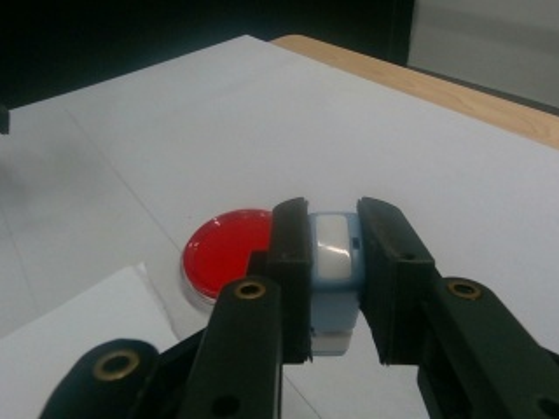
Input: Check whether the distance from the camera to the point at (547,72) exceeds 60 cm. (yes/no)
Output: yes
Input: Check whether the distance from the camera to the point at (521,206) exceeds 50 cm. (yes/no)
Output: no
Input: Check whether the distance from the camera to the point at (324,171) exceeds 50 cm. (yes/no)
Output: no
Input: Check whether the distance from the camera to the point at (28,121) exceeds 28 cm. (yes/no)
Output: yes
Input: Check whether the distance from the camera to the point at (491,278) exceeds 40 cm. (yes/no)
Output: no
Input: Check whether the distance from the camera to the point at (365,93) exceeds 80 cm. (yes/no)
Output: no
